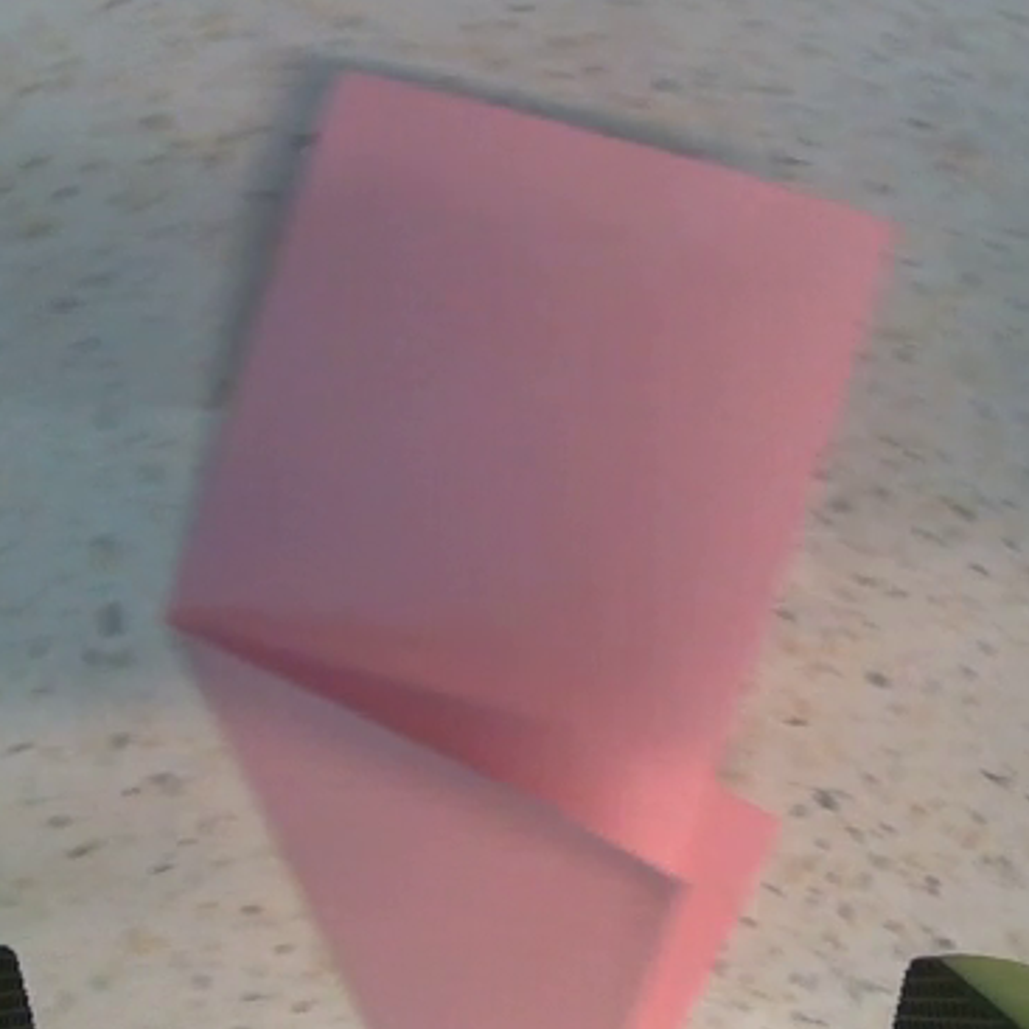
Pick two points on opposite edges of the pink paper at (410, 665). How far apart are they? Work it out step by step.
True span ~ 10.2 cm
Endpoints: (173, 601), (720, 750)
Span in pixels = sqrt((720 - 173)**2 + (750 - 601)**2) = 567 px
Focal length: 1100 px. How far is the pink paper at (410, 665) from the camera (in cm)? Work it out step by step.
Distance = focal length * true span / span in pixels = 1100 * 10.2 / 567 = 19.8 cm
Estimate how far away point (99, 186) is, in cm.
18.5
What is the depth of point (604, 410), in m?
0.20
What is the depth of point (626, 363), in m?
0.20
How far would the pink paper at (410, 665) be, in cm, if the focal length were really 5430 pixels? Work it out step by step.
Distance = focal length * true span / span in pixels = 5430 * 10.2 / 567 = 97.7 cm
